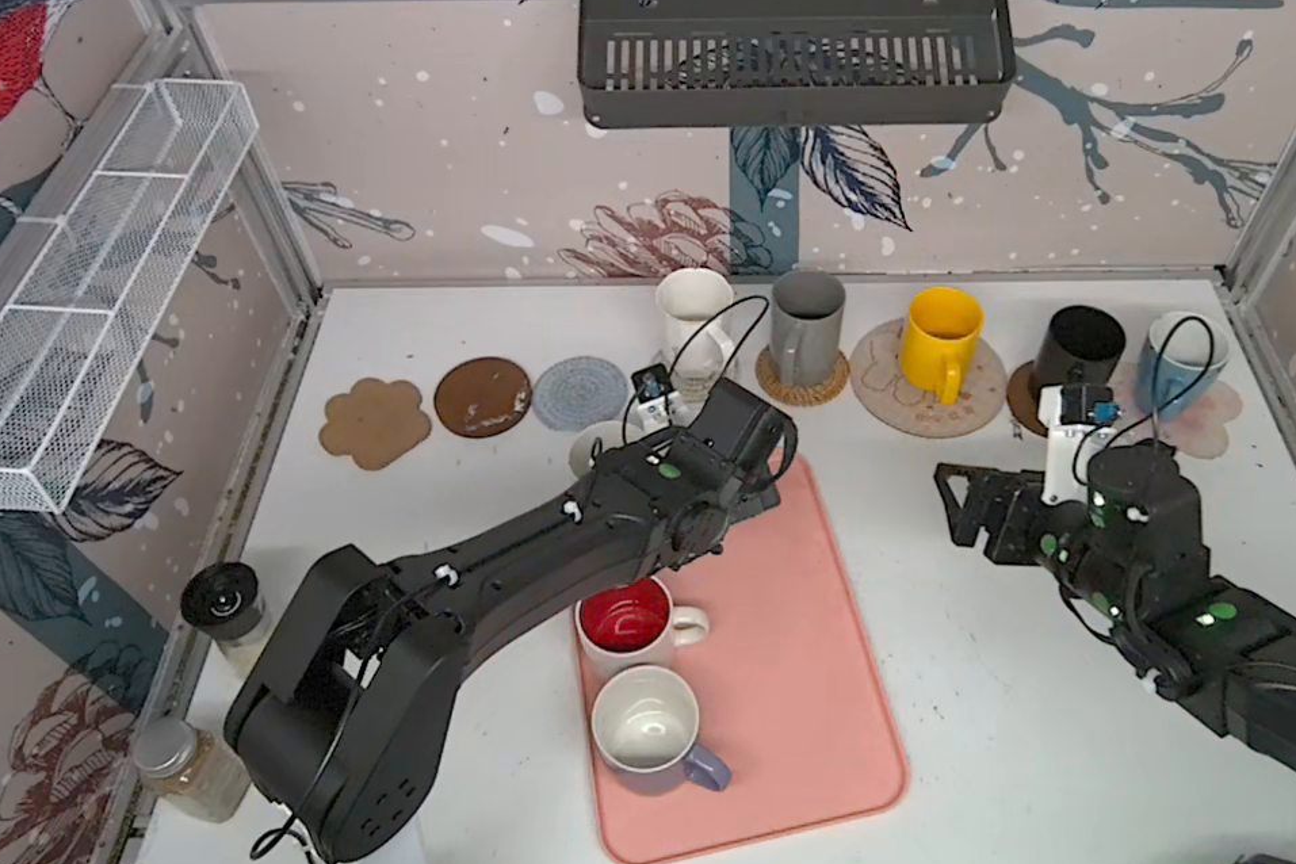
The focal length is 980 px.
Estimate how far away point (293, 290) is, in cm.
124.2
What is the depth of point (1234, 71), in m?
1.06
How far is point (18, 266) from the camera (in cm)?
74.2
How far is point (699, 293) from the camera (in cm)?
108.1
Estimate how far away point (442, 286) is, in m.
1.26
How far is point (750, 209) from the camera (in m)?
1.20
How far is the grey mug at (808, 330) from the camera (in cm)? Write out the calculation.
Edge pixels: (808, 266), (808, 393)
Real span ≈ 14.1 cm
Span in the image = 393 - 266 = 127 px
Distance = focal length * real span / span in the image = 980 * 14.1 / 127 = 108.8 cm
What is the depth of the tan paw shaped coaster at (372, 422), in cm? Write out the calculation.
Edge pixels: (323, 446), (421, 397)
Real span ≈ 11.6 cm
Span in the image = sqrt((421 - 323)^2 + (446 - 397)^2) = 110 px
Distance = focal length * real span / span in the image = 980 * 11.6 / 110 = 103.3 cm
